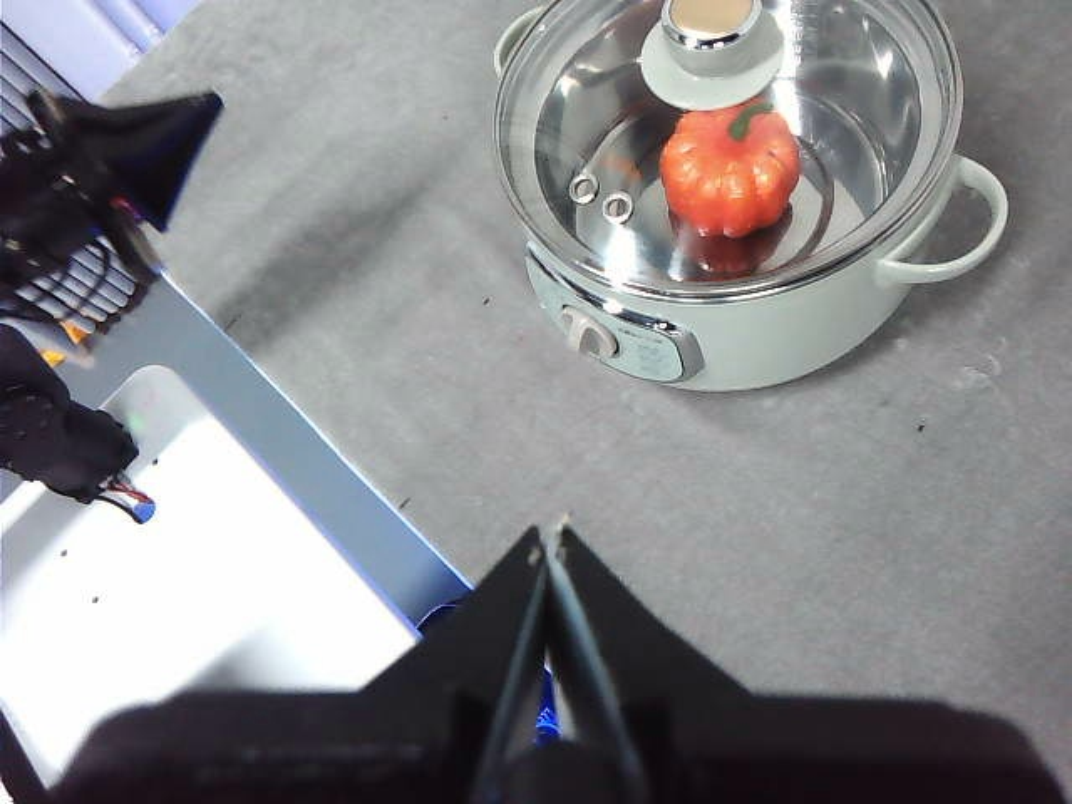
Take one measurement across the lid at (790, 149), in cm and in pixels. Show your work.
Physical size ≈ 23.6 cm
Edges: (498, 149), (952, 149)
Size in the image = 952 − 498 = 454 px
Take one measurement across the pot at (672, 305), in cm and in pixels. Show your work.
Physical size ≈ 24.9 cm
Edges: (508, 195), (1005, 195)
Size in the image = 1005 − 508 = 497 px
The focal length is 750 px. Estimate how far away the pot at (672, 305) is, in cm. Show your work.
Distance from the camera = focal length × physical size / size in the image = 750 × 24.9 / 497 = 37.6 cm
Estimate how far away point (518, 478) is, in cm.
49.9
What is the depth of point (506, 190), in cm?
42.7
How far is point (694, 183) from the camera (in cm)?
42.9
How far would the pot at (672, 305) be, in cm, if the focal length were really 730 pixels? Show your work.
Distance from the camera = focal length × physical size / size in the image = 730 × 24.9 / 497 = 36.6 cm
